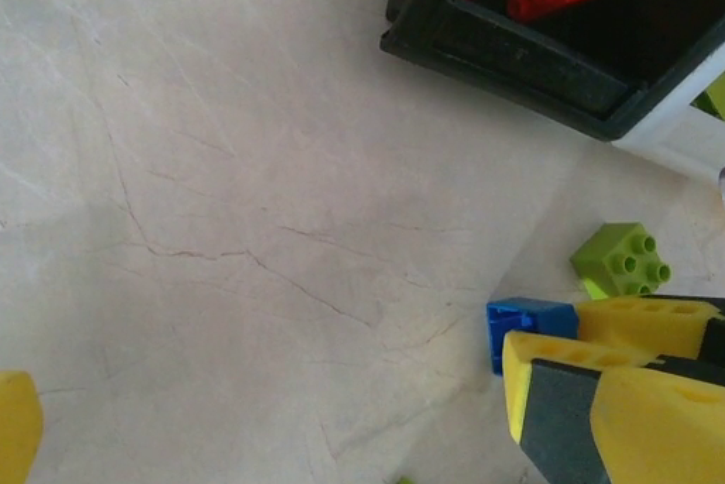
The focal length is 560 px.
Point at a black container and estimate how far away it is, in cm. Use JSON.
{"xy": [595, 64], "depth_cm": 22.1}
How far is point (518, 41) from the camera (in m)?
0.208
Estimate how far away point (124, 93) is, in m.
0.194
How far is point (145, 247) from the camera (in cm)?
19.3
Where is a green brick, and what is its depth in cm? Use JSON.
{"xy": [618, 264], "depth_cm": 24.6}
